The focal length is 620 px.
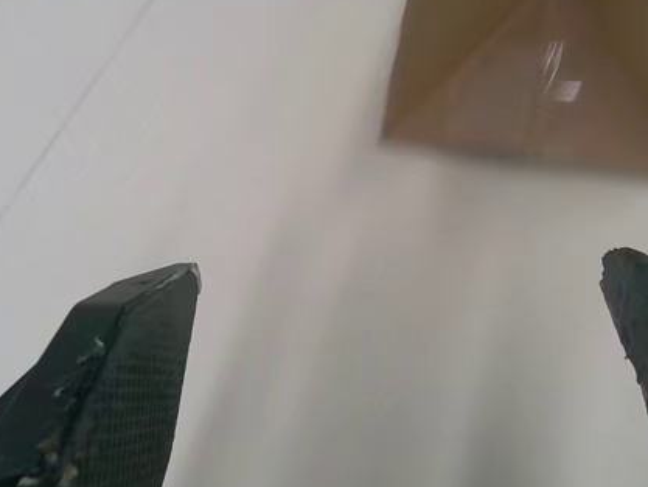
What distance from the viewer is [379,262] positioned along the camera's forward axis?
0.217 m

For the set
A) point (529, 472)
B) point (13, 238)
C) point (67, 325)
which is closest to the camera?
point (67, 325)

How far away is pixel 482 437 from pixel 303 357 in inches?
2.48

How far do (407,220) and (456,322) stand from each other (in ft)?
0.141

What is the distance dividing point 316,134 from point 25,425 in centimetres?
19.7

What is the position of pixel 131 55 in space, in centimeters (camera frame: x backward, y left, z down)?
(-29.9, 9.2, -9.1)

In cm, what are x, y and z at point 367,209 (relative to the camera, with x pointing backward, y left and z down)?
(-22.7, -1.7, -1.3)

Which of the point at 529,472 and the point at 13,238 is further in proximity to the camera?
the point at 13,238

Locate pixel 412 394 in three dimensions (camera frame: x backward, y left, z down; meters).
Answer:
(-0.193, -0.028, 0.048)

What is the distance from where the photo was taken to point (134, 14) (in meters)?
0.311

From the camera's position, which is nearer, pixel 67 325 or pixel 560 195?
pixel 67 325

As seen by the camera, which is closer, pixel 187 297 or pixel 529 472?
pixel 187 297

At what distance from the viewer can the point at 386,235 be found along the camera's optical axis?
221 millimetres

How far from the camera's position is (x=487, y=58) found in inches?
9.43

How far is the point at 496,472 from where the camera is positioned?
17.7 centimetres

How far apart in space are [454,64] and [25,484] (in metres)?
0.211

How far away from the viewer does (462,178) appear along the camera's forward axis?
224mm

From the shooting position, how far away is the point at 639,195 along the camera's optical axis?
206 millimetres

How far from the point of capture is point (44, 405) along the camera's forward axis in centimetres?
6.4

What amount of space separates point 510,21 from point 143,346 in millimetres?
213

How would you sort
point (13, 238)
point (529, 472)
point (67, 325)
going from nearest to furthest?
point (67, 325), point (529, 472), point (13, 238)

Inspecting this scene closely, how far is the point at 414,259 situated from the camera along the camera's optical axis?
0.215 metres

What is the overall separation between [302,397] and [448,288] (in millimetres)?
60
